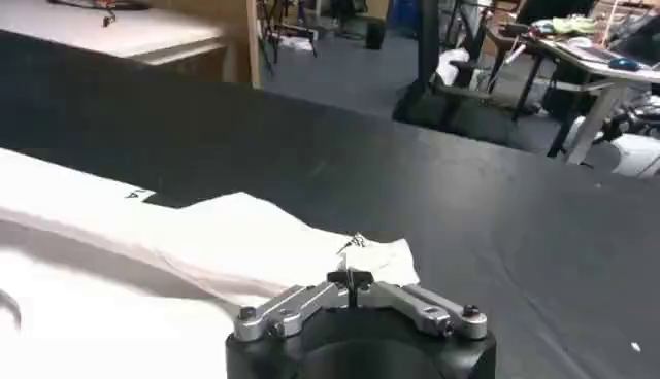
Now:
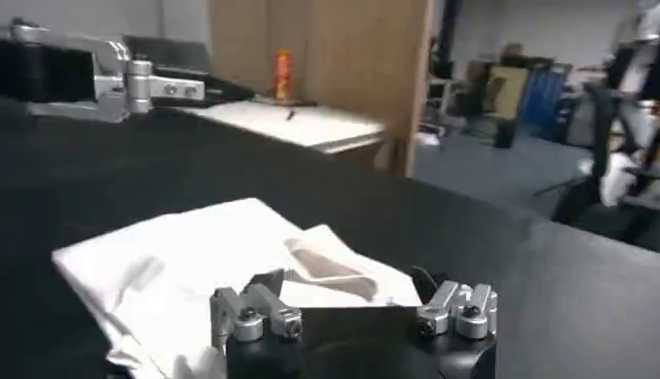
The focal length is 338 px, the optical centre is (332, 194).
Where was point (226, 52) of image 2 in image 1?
out of view
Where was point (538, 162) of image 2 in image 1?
[404, 62]
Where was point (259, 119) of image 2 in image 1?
[66, 26]
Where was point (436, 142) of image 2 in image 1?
[310, 47]
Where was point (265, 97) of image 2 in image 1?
[81, 0]
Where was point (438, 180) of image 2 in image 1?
[312, 87]
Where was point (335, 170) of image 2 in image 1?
[148, 80]
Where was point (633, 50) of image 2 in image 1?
out of view
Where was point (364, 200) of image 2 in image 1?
[170, 107]
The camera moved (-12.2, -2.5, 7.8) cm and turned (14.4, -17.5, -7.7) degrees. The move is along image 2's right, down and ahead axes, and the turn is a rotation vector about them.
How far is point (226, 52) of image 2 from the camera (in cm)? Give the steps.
Same point in image 1: out of view, so can't triangulate
Depth ≈ 214.5 cm
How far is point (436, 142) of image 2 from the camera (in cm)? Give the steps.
Same point in image 1: (310, 47)
Lens distortion: small
Without the rotation = (310, 47) rotated by (-14.4, 17.5, 7.7) degrees = (427, 142)
Parallax in x = 427 - 436 = -9 px, too small to triangulate
Depth ≈ 457.5 cm
